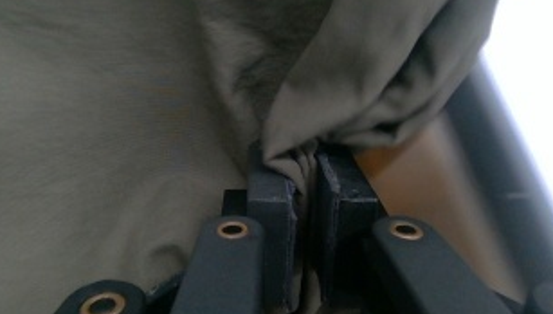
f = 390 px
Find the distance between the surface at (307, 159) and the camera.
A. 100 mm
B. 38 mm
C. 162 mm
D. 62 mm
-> A. 100 mm
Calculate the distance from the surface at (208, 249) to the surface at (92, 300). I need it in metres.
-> 0.020 m
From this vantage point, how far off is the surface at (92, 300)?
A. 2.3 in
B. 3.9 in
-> A. 2.3 in
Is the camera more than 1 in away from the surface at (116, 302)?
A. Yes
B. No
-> A. Yes
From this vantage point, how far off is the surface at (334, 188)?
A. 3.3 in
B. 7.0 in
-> A. 3.3 in
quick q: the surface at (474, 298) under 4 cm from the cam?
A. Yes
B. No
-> B. No
